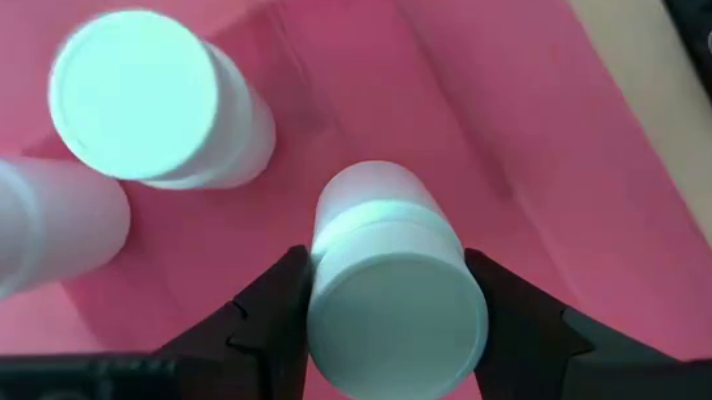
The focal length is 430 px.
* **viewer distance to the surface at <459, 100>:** 0.161 m.
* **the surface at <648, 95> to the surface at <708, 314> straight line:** 0.090 m.
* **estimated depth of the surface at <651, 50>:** 0.165 m.
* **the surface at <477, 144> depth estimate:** 0.162 m.
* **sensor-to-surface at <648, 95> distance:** 0.166 m.
